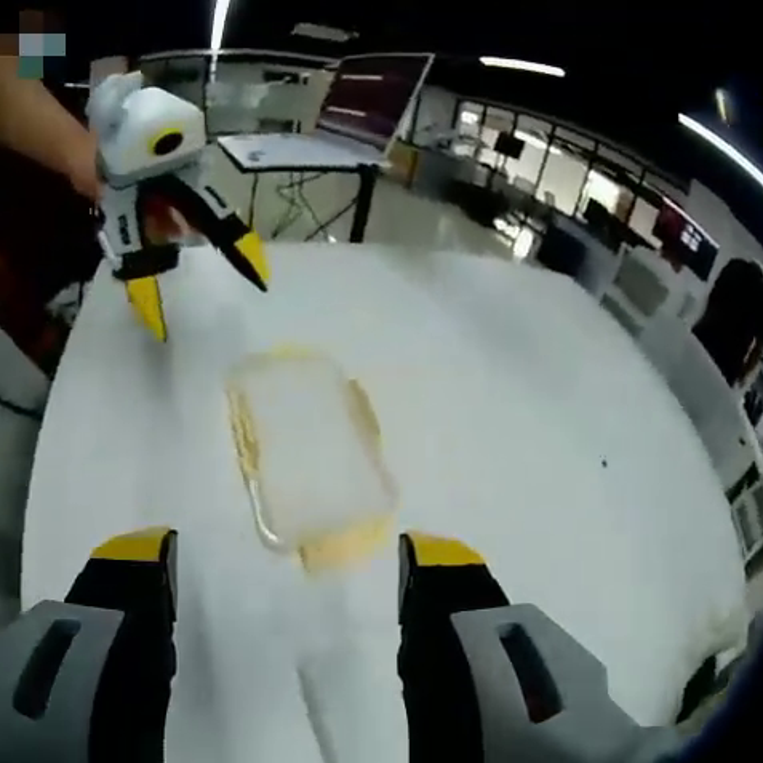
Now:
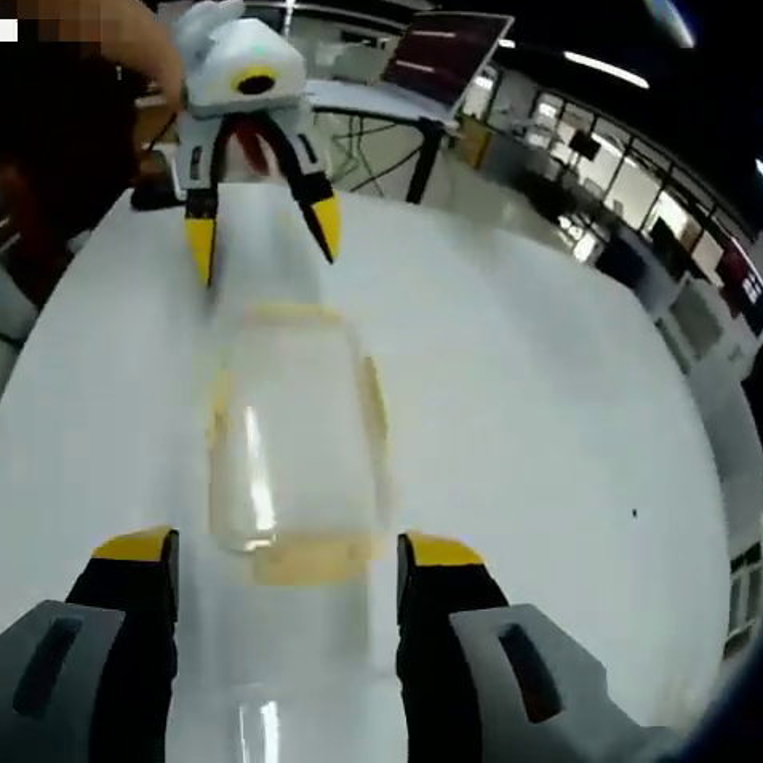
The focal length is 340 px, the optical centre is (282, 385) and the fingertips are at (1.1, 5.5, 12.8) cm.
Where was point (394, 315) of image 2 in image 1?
[361, 344]
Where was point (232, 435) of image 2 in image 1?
[262, 458]
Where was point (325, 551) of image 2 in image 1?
[352, 535]
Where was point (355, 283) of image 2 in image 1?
[321, 323]
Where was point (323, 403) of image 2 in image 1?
[323, 422]
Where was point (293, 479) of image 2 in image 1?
[311, 484]
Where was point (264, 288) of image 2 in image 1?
[247, 337]
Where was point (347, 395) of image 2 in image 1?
[340, 413]
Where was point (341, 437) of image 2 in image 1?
[343, 447]
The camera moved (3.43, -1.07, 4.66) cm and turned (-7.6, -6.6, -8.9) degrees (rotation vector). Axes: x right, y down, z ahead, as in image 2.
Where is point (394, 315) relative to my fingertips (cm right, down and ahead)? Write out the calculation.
Same point in image 1: (361, 344)
Lens distortion: too large to triangulate
Depth by eye ≈ 28.9 cm
Right of the camera ≈ 10.0 cm
Down from the camera ≈ -6.3 cm
From the fingertips = (right, down, depth) − fingertips = (10.0, -6.3, 28.9) − (1.1, 5.5, 12.8) = (8.9, -11.8, 16.1) cm
If I closed now, would that point be between the fingertips? no
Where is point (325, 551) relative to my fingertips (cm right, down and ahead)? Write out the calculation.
Same point in image 1: (352, 535)
Lens distortion: significant, but it mostly cancels in the depth
With the camera's turn undone = (352, 535) rotated by (7.6, 6.6, 8.9) degrees = (369, 499)
Shift in y = 499 − 551 = -52 px
Pixels from centre = 499 − 385 = 114 px
Depth = (focal length × move down − pixels from centre × move ahead) / shift = (340 × (-1.07) − 114 × 4.66) / (-52) = (-363.8 − 531.24) / (-52) = -895.04 / (-52) = 17.2 cm
Right of the camera ≈ 2.4 cm
Down from the camera ≈ 9.2 cm
From the fingertips = (right, down, depth) − fingertips = (2.4, 9.2, 17.2) − (1.1, 5.5, 12.8) = (1.3, 3.7, 4.4) cm
If I closed now, would that point be between the fingertips? no
